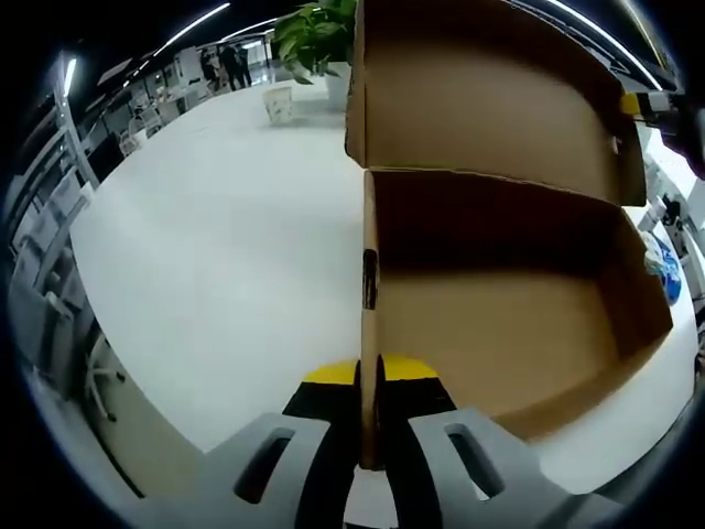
Who's farther from the camera here, the point at (511,315) or the point at (427,441)?
=> point at (511,315)
Under 70 cm from the camera, the point at (240,166)? Reply YES or NO.
=> YES
is the point at (509,182) closer than 7.7 cm to the camera
Reply YES or NO.
=> NO
Quick one: depth of the point at (531,310) in cm? Leave out the unit.
=> 16.0
I want the one farther from the camera, the point at (259,198) or the point at (446,369).
=> point at (259,198)
I'd like to know the distance between the point at (427,441) and the point at (531,310). I need it in cm. Leave out the unit.
=> 17.1
